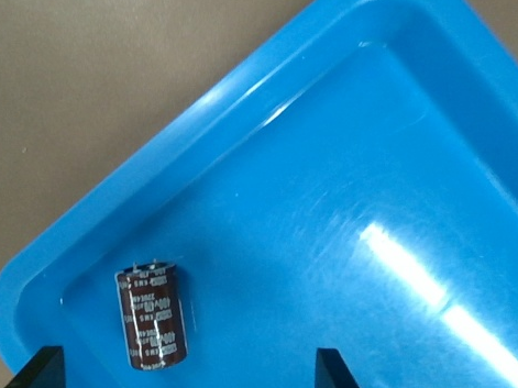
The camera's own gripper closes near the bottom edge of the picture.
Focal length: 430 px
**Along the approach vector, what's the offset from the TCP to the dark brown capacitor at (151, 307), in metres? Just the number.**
0.032

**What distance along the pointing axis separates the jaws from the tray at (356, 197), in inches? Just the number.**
2.1

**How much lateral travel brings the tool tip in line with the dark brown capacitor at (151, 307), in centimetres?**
2.0 left

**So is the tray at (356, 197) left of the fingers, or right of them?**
right

